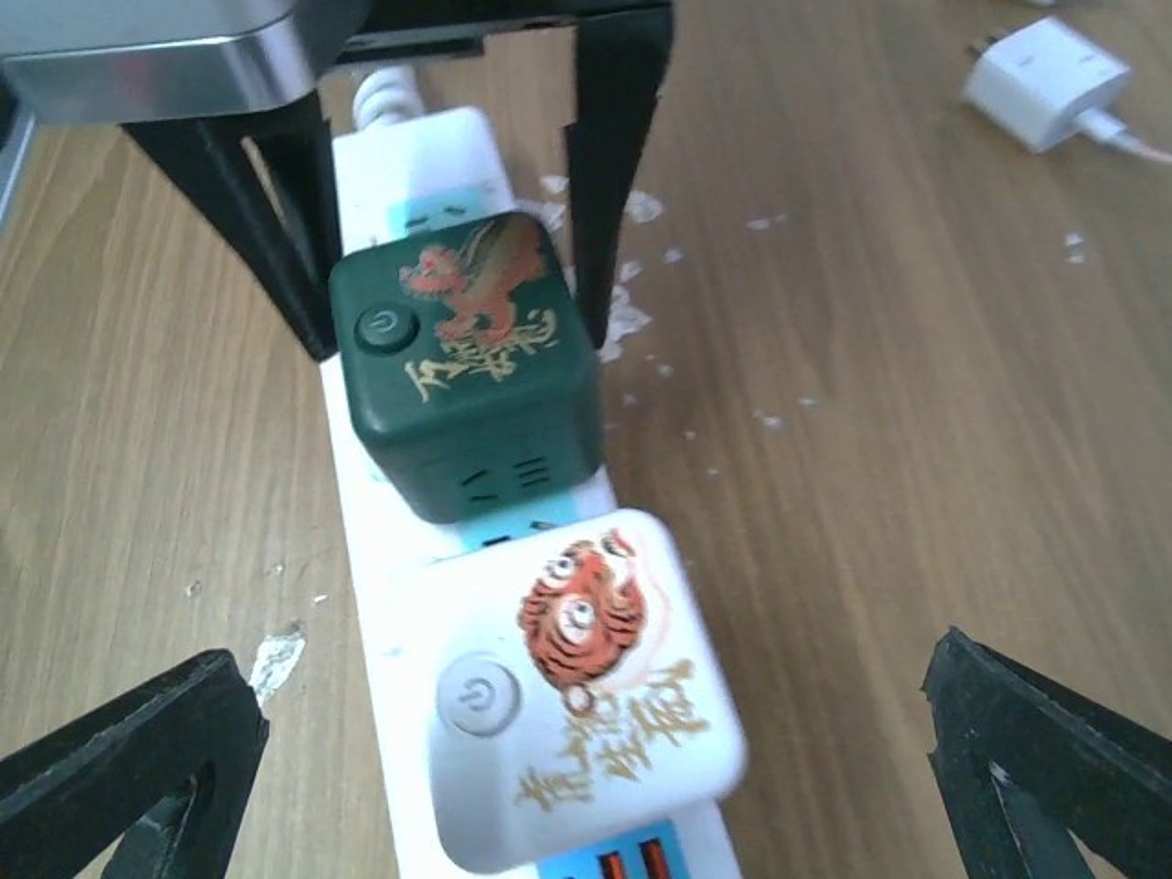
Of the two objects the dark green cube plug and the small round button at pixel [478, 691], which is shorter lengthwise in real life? the small round button
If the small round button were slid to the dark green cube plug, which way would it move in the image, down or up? up
